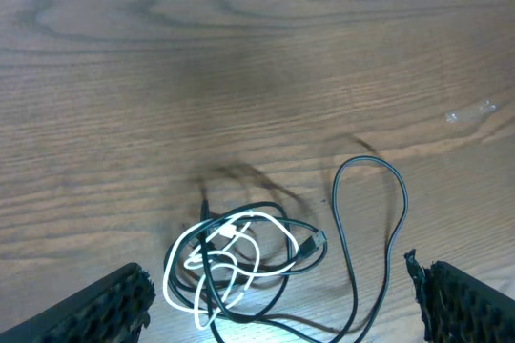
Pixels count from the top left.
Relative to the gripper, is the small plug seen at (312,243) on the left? No.
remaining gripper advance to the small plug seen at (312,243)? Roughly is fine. 16 cm.
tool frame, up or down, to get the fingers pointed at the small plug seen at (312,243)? Down.
